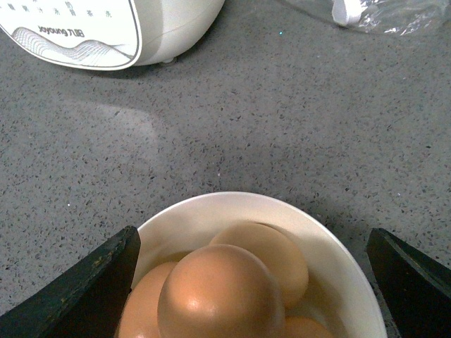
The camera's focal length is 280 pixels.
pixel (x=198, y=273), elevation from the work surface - 8.7 centimetres.
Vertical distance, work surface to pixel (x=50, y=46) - 4.0 centimetres.
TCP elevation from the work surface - 7.4 centimetres.
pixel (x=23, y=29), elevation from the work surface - 5.4 centimetres.
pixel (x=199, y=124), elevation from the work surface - 0.0 centimetres.
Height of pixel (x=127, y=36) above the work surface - 5.5 centimetres.
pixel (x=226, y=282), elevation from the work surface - 8.6 centimetres.
